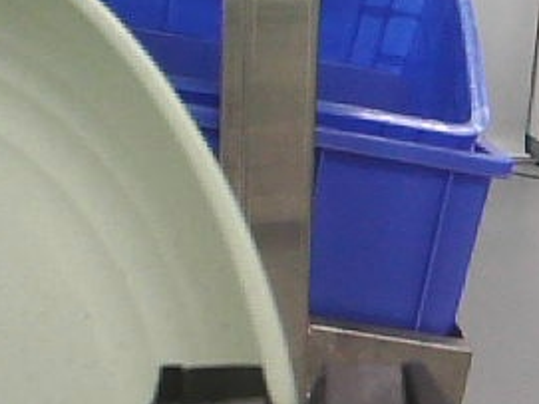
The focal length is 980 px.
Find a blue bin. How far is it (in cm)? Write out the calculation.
Location: (398, 203)
Opposite edges: (392, 328), (415, 144)
Apparent size = √((415 − 392)² + (328 − 144)²) = 185 px
Physical size ≈ 14.3 cm
Distance = focal length × physical size ÷ apparent size = 980 × 14.3 ÷ 185 = 75.8 cm
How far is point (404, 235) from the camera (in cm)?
72.7
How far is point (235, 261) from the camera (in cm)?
12.9
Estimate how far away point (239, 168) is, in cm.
64.2
